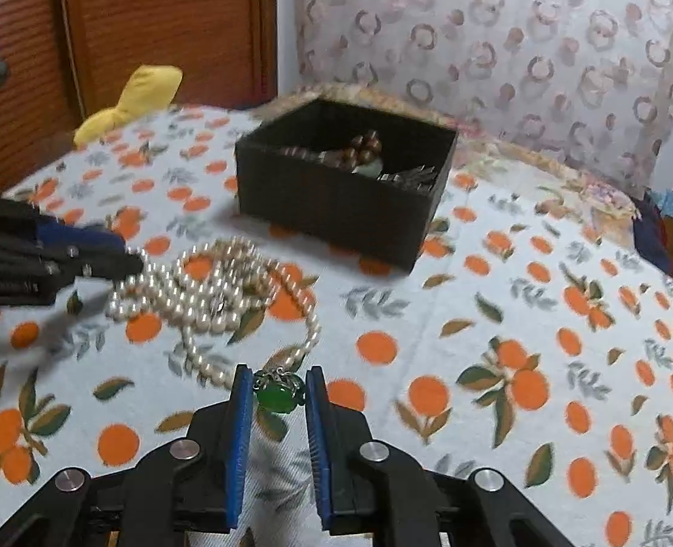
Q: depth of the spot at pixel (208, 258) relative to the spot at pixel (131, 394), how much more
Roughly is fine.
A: Roughly 3 inches
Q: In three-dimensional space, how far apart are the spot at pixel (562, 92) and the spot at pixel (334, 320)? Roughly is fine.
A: Roughly 81 inches
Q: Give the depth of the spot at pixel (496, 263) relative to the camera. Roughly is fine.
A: Roughly 10 inches
